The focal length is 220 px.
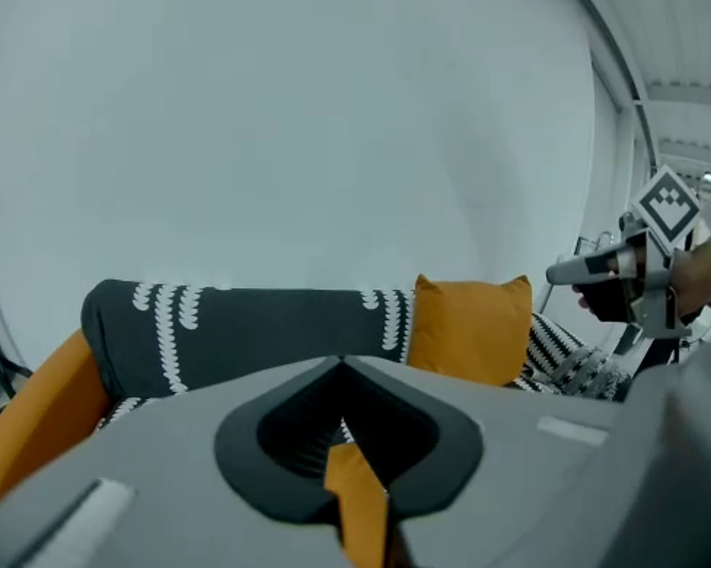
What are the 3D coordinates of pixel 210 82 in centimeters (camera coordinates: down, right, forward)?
(-46.1, -34.0, 32.7)

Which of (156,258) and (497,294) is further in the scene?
(497,294)

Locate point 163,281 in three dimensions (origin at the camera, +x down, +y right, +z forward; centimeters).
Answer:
(0.7, -49.4, 46.2)

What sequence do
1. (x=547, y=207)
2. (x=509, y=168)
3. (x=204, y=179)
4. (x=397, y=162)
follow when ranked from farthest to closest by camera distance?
(x=547, y=207) > (x=509, y=168) > (x=397, y=162) > (x=204, y=179)

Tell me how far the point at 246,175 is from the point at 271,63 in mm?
289

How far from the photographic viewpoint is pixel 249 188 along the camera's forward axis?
0.46 m

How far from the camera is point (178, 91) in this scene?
309 millimetres

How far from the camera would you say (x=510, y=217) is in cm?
74.6

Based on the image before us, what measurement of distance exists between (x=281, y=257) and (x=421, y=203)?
0.43 meters

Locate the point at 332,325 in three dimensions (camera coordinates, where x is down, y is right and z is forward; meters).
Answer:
(0.110, -0.059, 0.576)

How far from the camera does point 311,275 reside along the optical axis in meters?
0.58

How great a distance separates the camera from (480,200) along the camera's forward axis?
668mm

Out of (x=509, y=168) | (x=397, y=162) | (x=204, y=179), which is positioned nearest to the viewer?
(x=204, y=179)

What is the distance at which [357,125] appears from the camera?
471mm

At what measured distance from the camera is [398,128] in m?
0.50

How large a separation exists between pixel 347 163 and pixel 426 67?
1.295 feet

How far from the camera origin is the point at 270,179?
1.525 feet

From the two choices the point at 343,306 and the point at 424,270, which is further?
the point at 424,270

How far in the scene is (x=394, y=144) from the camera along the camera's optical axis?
516 mm

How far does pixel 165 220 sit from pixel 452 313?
73.6 cm

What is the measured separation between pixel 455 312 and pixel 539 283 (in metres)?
0.88

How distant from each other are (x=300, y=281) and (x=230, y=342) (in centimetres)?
23.8
